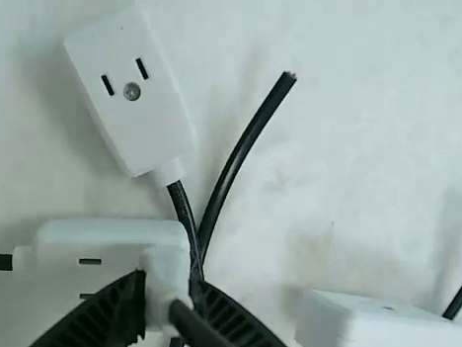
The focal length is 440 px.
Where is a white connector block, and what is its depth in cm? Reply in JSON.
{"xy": [361, 336], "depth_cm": 17.1}
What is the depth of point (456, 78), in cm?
20.1
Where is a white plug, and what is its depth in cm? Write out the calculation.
Pixel: (135, 106)
Edges: (96, 21), (173, 181)
Apparent size = √((173 - 96)² + (181 - 21)²) = 178 px
Physical size ≈ 6.4 cm
Distance = focal length × physical size / apparent size = 440 × 6.4 / 178 = 15.8 cm
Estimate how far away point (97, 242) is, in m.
0.166
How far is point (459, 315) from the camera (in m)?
0.212
